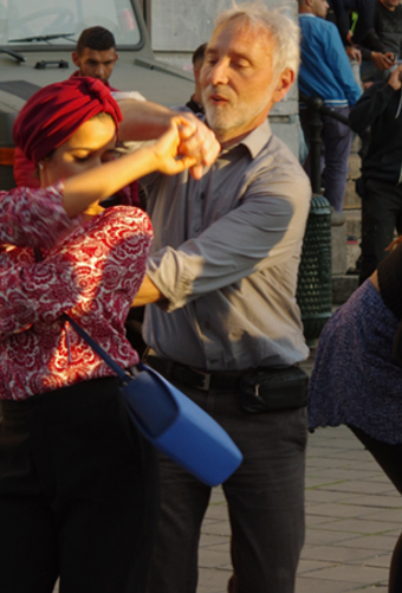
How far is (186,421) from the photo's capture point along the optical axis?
13.6 ft

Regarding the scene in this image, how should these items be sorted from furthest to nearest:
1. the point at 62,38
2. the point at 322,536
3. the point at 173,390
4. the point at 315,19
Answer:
the point at 315,19
the point at 62,38
the point at 322,536
the point at 173,390

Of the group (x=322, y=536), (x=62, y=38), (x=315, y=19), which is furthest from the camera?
(x=315, y=19)

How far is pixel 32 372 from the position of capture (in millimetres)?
4215

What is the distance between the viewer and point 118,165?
13.9 ft

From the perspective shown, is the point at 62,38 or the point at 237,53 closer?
the point at 237,53

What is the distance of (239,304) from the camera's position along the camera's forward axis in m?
4.79

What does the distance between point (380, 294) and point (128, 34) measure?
6.30m

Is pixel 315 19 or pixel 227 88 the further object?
pixel 315 19

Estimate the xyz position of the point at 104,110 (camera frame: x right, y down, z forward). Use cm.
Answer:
(-21, -40, 432)

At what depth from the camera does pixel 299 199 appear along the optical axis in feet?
15.9

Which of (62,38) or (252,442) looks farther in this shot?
(62,38)

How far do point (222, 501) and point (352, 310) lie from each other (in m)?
3.37

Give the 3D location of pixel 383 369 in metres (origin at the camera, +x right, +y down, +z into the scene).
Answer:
(0.51, 0.21, 5.57)

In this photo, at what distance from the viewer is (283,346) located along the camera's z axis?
486 centimetres

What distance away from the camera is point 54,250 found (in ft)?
13.9

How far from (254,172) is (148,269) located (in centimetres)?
48

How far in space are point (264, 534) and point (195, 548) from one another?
6.8 inches

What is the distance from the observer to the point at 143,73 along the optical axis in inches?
445

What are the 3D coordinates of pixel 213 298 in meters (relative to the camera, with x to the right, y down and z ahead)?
(0.03, 0.01, 4.79)

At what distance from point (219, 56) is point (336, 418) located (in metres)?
1.25

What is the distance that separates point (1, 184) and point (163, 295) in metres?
6.22

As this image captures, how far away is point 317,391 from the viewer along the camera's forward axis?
18.7 ft
